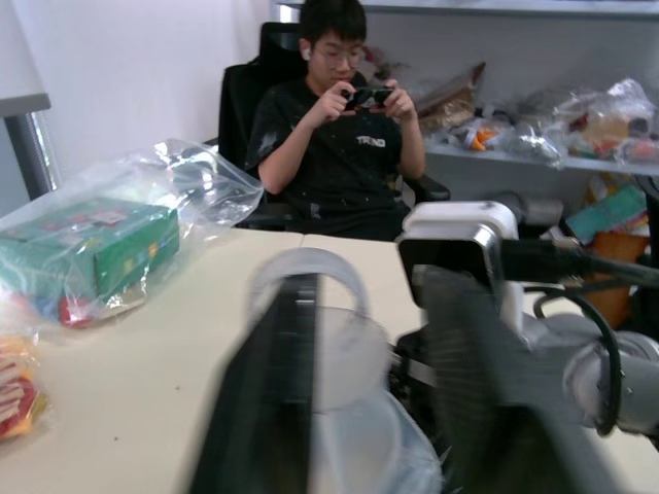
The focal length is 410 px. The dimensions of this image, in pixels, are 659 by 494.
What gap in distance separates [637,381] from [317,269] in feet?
0.758

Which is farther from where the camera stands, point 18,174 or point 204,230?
point 18,174

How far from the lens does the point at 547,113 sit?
4.683 ft

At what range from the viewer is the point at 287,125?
3.416 ft

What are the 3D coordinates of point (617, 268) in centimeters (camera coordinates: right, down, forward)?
(11.1, 0.7, 15.4)

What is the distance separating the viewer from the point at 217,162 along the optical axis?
0.651 meters

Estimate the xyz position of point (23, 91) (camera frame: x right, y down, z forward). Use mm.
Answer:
(-596, -309, 775)

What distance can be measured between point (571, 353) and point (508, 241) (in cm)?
11.5

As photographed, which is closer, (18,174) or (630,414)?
(630,414)

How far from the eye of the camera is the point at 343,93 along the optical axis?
3.157ft

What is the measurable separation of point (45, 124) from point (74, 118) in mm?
70

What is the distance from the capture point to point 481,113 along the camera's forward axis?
1.557 m

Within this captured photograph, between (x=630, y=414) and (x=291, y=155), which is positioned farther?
(x=291, y=155)

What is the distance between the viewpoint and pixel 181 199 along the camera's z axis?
1.989 ft

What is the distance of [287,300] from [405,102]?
970 millimetres

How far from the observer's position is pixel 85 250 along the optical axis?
0.434 meters

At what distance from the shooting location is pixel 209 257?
1.958ft
